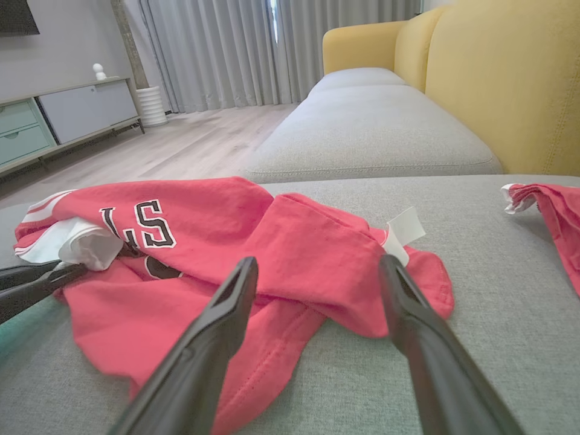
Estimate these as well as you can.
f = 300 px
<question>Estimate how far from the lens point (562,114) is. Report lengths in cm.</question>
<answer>44.6 cm</answer>
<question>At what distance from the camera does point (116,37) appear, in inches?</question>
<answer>121.4 in</answer>
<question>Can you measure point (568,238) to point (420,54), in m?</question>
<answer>1.524 m</answer>
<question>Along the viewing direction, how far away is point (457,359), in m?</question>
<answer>0.061 m</answer>
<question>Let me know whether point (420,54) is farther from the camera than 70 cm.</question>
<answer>yes</answer>
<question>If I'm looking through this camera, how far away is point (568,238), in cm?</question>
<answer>20.3 cm</answer>
